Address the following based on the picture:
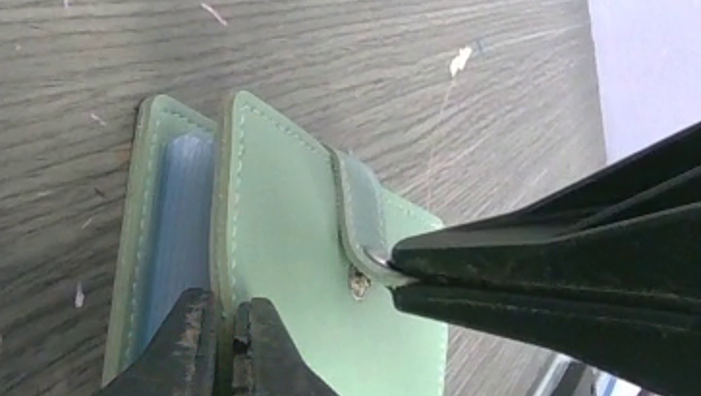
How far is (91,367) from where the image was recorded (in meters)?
0.144

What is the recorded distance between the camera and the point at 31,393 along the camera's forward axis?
131mm

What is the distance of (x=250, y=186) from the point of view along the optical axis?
0.499ft

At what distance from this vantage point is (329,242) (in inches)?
6.94

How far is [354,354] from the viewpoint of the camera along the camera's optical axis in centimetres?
18.2

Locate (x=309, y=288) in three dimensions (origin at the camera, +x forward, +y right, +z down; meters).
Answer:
(0.168, -0.009, 0.018)

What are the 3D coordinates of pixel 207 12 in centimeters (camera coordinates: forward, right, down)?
(18.6, -3.2, -4.2)

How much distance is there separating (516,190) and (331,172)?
0.742 ft

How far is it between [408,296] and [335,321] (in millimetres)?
17

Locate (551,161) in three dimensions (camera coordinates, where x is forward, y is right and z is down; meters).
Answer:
(0.456, 0.103, -0.019)

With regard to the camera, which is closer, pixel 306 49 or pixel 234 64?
pixel 234 64

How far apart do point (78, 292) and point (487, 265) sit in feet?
0.250

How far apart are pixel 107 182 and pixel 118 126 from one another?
0.038 ft

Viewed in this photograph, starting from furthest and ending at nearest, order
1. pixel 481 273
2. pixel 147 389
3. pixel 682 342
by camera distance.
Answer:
pixel 481 273
pixel 682 342
pixel 147 389

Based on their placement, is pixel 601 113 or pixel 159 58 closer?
pixel 159 58

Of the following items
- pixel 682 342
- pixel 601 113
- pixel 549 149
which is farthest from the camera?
pixel 601 113

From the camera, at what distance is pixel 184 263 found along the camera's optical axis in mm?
161

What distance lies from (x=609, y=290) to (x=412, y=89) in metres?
0.154

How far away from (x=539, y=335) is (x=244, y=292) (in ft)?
0.180

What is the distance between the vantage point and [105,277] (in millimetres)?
149

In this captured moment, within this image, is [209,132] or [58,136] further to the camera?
[209,132]

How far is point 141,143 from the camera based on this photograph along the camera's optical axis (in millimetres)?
160

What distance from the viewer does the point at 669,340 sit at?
0.140 metres
